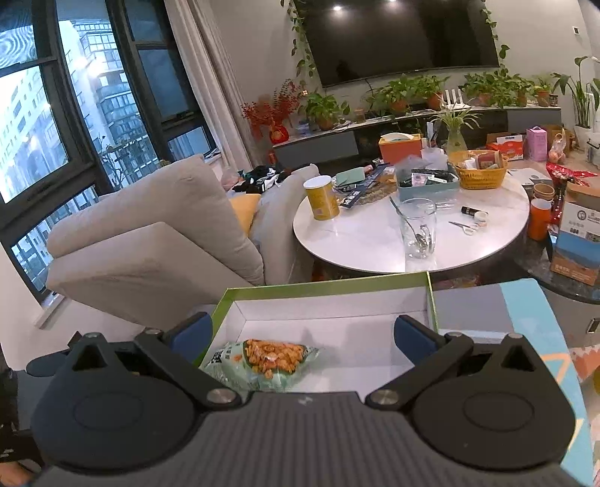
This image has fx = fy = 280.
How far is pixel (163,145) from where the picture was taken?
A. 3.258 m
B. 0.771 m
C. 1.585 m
C
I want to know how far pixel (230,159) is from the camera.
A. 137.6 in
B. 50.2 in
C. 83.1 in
C
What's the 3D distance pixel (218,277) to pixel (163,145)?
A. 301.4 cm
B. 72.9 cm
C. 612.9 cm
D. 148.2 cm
D
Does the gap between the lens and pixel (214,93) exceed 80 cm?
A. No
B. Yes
B
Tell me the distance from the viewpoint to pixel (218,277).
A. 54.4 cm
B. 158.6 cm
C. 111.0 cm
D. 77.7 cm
A
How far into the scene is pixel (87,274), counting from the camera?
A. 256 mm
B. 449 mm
B
